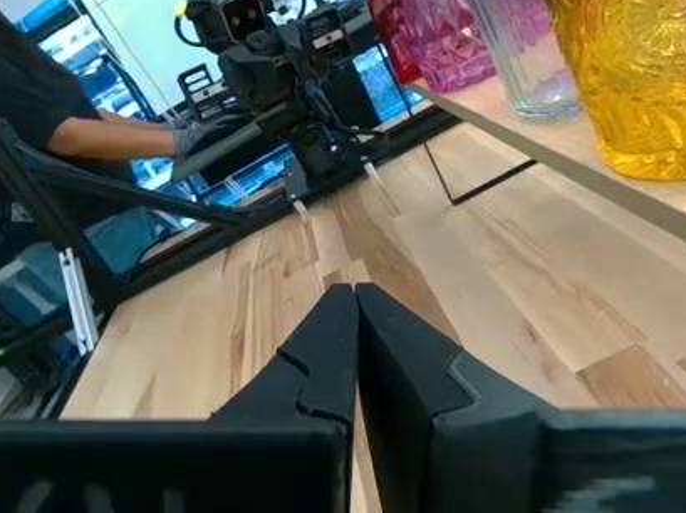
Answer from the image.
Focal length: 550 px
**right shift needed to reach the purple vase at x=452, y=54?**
yes

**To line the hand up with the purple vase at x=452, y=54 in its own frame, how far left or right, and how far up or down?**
7.9 cm to the right and 2.9 cm up

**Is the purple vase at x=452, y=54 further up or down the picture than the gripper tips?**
up

